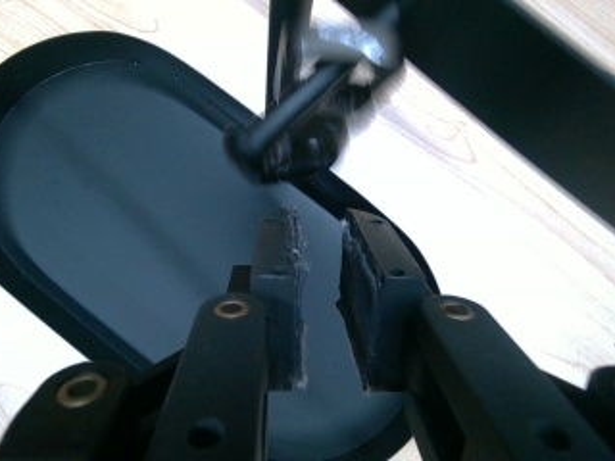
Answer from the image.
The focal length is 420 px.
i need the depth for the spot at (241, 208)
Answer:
About 0.252m.
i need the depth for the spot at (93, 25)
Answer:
About 0.258m.
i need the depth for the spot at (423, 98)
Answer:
About 0.279m.
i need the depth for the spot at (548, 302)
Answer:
About 0.270m.
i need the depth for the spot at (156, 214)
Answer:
About 0.245m.
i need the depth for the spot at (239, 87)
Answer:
About 0.264m.
